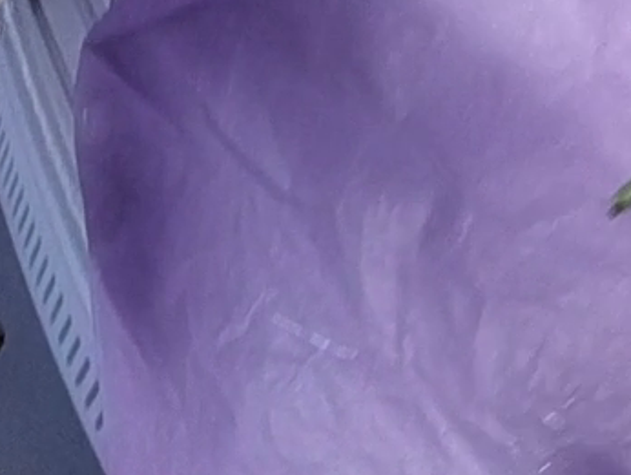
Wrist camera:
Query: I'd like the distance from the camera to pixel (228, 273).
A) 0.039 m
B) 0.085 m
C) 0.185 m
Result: C
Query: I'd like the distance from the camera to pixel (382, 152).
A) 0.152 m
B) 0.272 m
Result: A
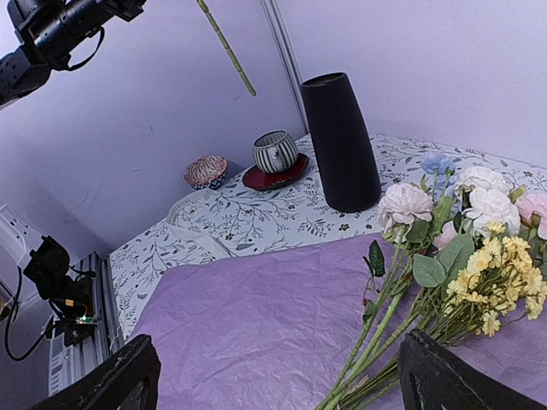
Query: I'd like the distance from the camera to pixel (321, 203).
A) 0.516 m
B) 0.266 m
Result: A
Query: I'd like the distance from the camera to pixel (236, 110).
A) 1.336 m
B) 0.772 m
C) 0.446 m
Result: B
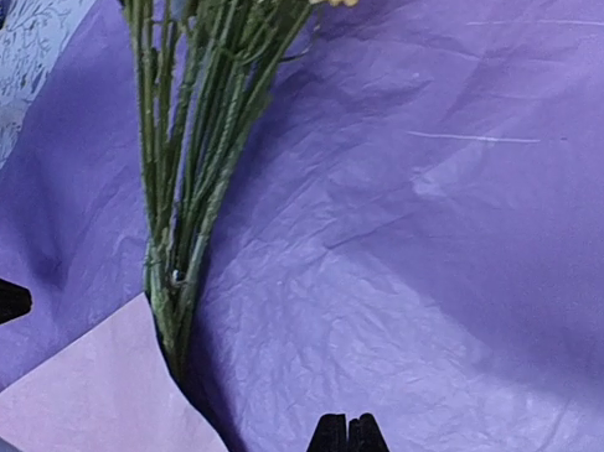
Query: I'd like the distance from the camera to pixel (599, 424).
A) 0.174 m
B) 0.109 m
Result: B
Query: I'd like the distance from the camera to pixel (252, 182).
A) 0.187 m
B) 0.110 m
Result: A
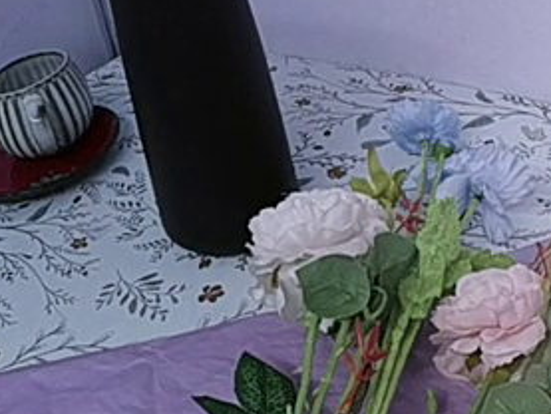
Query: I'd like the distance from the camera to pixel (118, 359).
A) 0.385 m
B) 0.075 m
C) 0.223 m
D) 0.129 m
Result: A
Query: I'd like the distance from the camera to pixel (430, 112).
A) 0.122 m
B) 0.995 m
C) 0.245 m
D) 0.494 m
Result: D
